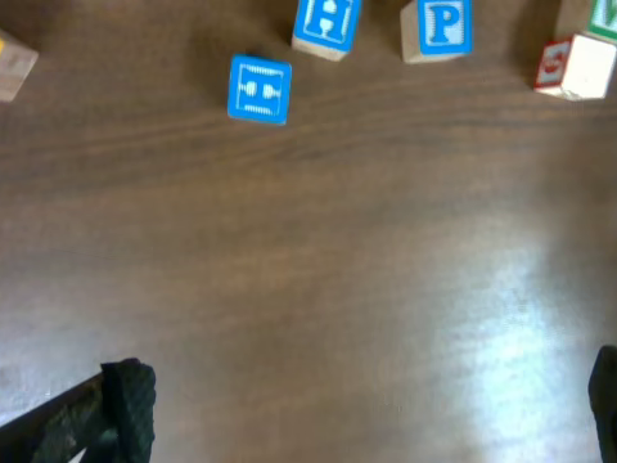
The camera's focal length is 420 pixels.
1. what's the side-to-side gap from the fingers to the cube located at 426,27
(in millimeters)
37 millimeters to the right
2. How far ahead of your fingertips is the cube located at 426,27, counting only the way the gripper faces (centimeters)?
18.0 centimeters
